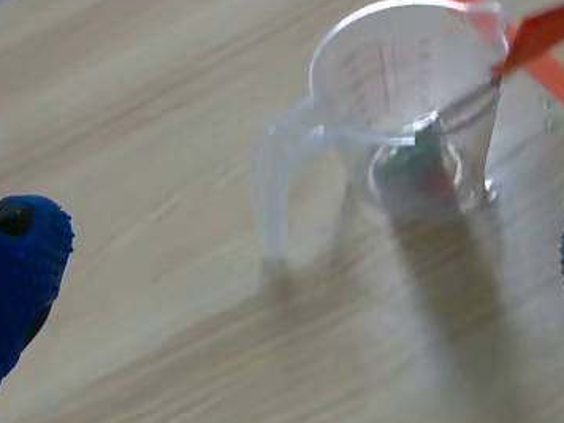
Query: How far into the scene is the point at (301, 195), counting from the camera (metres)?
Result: Its depth is about 0.367 m.
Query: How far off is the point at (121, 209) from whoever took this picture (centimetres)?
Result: I'd say 39.0 cm.
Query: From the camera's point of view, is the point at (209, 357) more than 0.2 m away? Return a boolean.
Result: true
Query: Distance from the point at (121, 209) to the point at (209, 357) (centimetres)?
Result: About 12.0 cm, straight-line.
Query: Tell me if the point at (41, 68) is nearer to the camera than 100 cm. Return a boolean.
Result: true
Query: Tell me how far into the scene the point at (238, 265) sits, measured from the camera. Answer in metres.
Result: Its depth is about 0.350 m.
